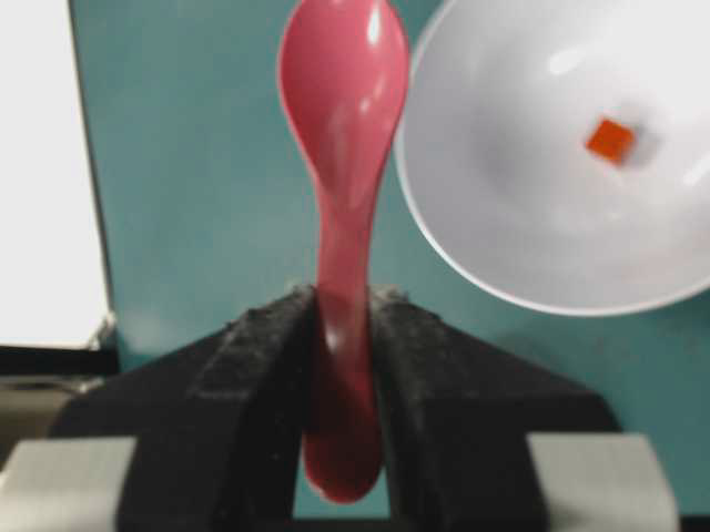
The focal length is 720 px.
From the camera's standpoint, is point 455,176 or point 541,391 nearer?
point 541,391

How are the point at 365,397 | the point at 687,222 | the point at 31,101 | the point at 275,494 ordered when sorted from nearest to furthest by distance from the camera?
1. the point at 275,494
2. the point at 365,397
3. the point at 687,222
4. the point at 31,101

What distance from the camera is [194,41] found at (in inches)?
17.91

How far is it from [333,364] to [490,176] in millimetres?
188

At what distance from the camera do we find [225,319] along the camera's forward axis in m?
0.416

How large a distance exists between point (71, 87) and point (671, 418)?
43.0 centimetres

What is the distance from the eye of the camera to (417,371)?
8.9 centimetres

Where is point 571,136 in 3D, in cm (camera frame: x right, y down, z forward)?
(9.4, -6.0, 30.7)

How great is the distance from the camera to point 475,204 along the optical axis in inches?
11.65

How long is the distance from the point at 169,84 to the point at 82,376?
19.0 cm

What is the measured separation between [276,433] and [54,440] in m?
0.036

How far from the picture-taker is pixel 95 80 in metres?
0.504

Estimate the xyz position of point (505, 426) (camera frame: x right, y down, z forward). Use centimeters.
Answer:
(1.6, 1.6, 7.6)

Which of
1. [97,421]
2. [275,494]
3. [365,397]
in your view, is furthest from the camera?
[365,397]

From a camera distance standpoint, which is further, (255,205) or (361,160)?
(255,205)

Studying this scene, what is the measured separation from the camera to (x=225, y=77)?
0.436 meters

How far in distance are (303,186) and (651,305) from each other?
21.6 cm

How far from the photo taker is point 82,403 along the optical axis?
8.4 cm

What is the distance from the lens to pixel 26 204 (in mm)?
493

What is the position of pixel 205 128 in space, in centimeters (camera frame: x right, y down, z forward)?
(-8.9, -9.1, 44.2)

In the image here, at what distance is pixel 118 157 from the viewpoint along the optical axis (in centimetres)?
48.1

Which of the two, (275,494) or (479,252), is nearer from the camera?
(275,494)
